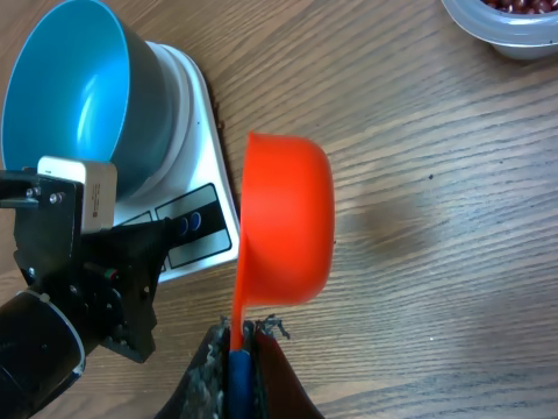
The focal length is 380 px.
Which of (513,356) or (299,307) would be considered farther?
(299,307)

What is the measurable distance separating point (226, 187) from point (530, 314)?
0.693ft

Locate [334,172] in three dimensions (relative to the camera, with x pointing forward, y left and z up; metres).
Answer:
(0.275, -0.039, 0.026)

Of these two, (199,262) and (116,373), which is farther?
(116,373)

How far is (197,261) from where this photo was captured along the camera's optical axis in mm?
308

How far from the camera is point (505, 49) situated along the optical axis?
0.696 ft

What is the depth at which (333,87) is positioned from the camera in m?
0.28

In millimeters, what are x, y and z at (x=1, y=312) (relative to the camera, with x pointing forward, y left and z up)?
(191, 149, -56)

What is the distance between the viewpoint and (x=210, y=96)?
335mm

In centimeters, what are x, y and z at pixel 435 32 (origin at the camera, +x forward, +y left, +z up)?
(25.1, -10.1, 11.5)

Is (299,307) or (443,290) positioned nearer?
(443,290)

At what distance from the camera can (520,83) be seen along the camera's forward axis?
22.7 centimetres

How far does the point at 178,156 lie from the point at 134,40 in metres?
0.10

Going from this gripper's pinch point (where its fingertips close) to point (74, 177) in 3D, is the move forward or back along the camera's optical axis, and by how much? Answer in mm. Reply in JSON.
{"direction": "forward", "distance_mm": 101}

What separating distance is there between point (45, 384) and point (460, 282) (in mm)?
240

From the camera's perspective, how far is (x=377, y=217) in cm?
25.8

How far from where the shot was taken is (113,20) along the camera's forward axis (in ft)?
0.86

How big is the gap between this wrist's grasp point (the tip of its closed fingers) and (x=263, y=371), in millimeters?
27

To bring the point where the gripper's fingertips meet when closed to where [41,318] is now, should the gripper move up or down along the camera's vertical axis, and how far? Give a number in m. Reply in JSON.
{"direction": "down", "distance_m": 0.025}

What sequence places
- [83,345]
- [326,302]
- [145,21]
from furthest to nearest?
[145,21]
[326,302]
[83,345]

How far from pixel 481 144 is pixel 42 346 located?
27.3 centimetres

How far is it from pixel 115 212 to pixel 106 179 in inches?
5.93

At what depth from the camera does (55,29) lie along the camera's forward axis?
295 mm

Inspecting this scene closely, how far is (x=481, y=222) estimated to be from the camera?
230 millimetres

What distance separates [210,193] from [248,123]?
0.07 metres

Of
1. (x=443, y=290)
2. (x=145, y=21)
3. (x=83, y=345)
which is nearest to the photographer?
(x=83, y=345)

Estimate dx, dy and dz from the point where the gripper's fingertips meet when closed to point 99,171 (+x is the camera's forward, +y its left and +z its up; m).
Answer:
(0.109, 0.093, 0.055)
